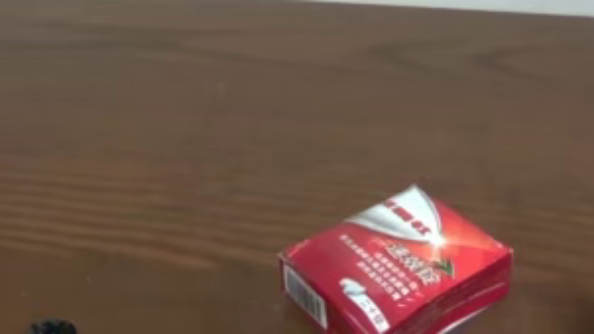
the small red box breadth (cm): 8.5
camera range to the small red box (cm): 28.0
